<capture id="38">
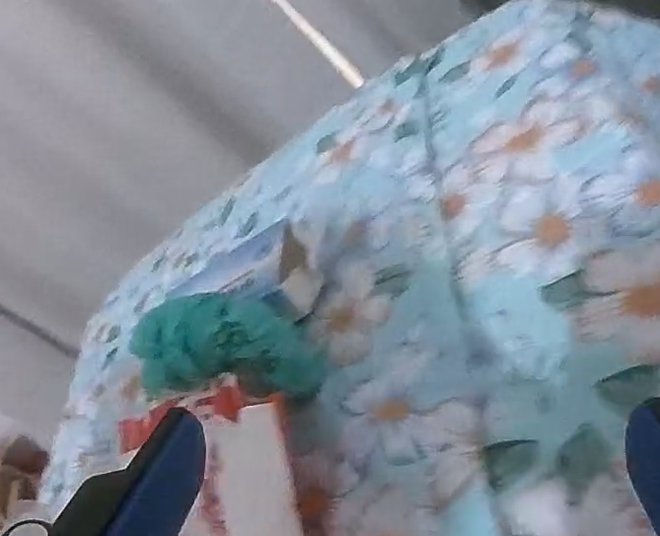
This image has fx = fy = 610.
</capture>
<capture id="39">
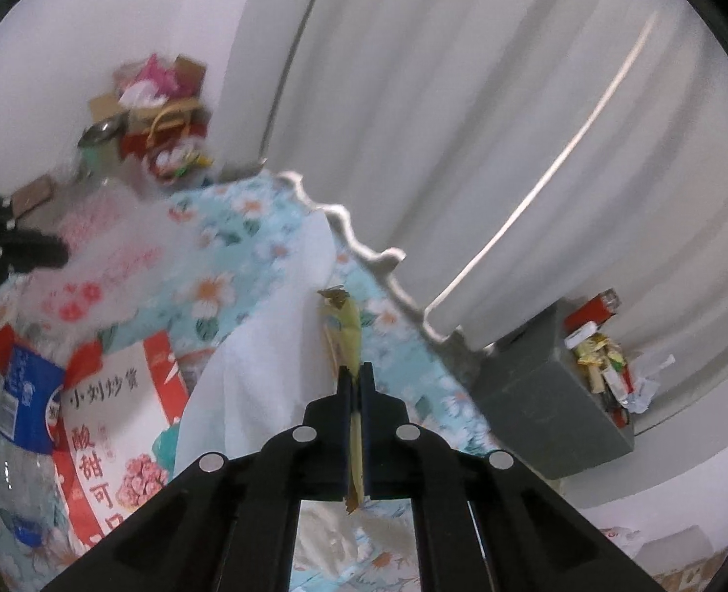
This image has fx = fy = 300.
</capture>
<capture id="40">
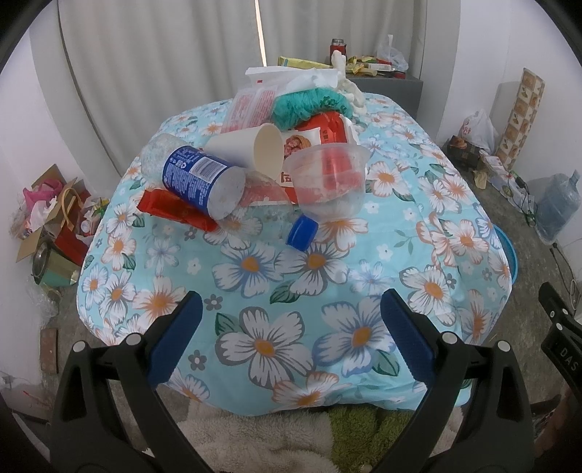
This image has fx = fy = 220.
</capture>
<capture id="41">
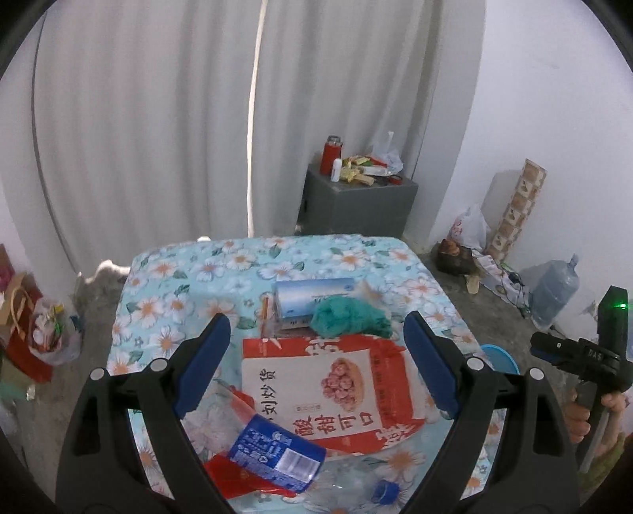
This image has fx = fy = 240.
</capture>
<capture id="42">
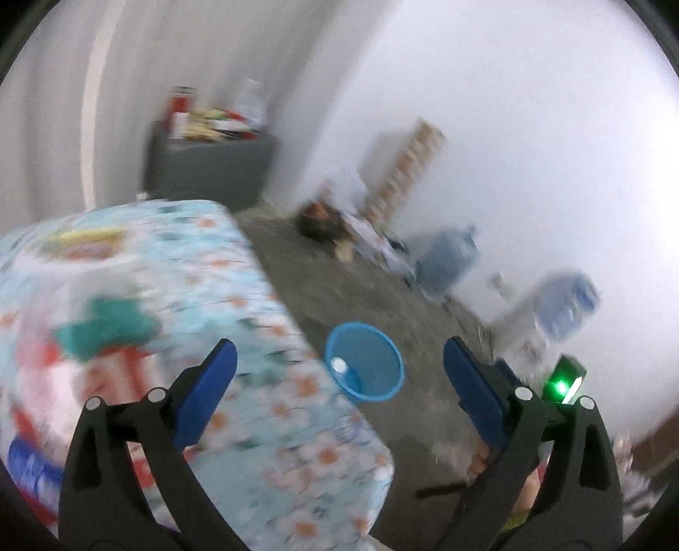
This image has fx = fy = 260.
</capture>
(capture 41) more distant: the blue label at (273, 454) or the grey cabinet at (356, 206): the grey cabinet
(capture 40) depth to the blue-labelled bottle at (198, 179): 19.7 centimeters
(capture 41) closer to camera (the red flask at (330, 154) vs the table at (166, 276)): the table
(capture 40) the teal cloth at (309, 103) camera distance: 27.0 centimeters
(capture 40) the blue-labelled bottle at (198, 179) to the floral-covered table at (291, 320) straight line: 15.3 centimeters
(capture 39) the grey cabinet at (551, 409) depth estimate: 72.4 centimeters
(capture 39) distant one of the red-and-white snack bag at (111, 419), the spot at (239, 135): the spot at (239, 135)
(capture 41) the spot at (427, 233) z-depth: 137.0 centimeters
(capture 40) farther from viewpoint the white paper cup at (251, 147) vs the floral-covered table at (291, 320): the white paper cup
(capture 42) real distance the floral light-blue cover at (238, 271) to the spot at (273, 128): 115.8 centimeters
